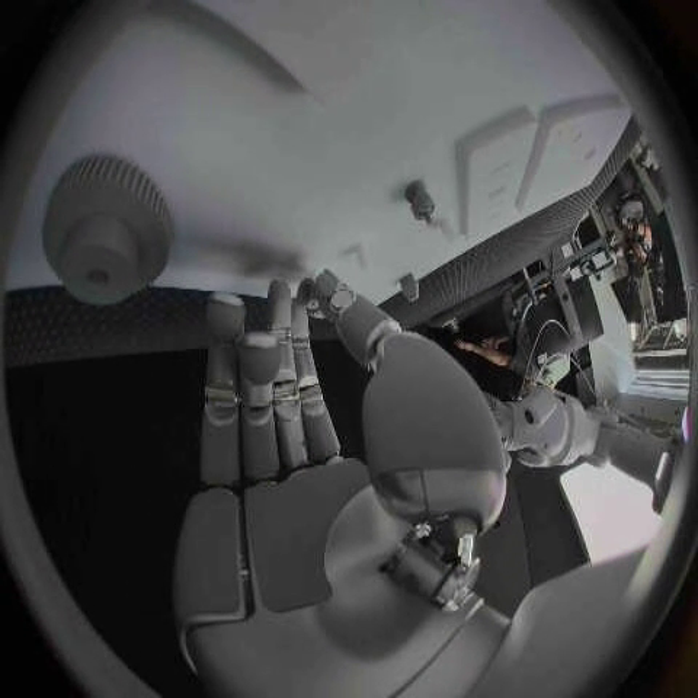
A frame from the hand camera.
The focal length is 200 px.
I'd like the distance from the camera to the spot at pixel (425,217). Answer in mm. about 99 mm
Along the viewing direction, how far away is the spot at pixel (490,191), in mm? about 102 mm
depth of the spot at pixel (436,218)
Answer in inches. about 5.3 in
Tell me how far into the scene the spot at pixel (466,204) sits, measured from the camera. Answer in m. about 0.116 m
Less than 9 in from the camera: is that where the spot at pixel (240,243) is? yes
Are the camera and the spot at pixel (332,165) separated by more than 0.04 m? yes
